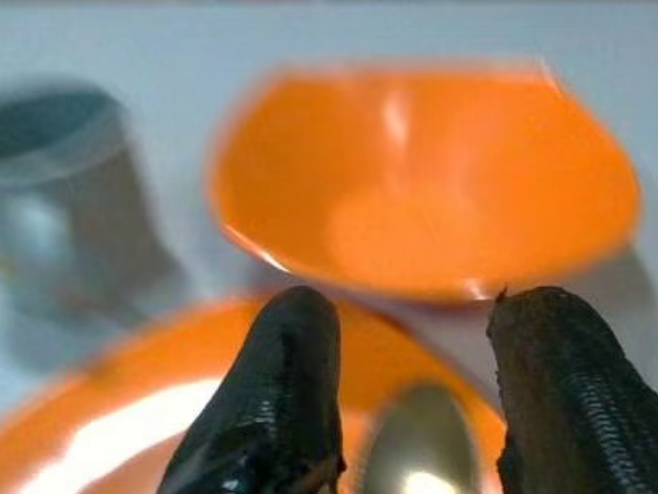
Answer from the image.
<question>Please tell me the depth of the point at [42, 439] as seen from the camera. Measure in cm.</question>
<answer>23.0 centimeters</answer>
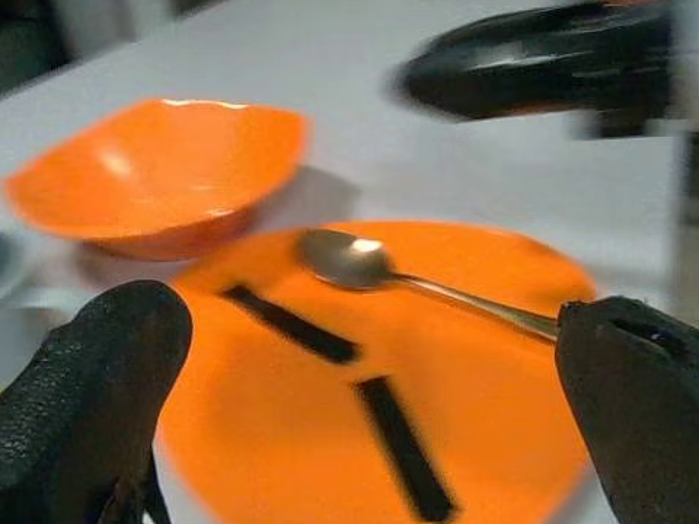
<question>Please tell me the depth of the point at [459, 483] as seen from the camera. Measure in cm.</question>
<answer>22.9 centimeters</answer>
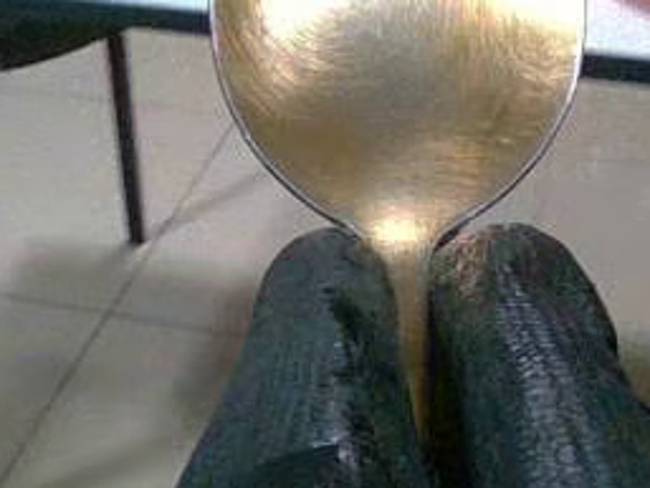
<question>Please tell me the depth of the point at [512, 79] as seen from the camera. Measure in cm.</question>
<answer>11.5 centimeters</answer>
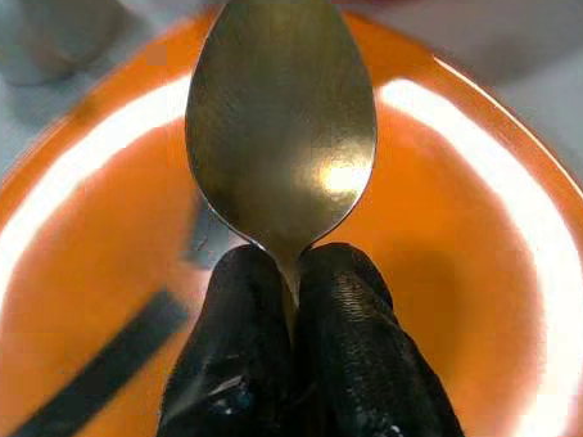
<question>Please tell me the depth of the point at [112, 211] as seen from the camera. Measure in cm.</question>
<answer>19.7 centimeters</answer>
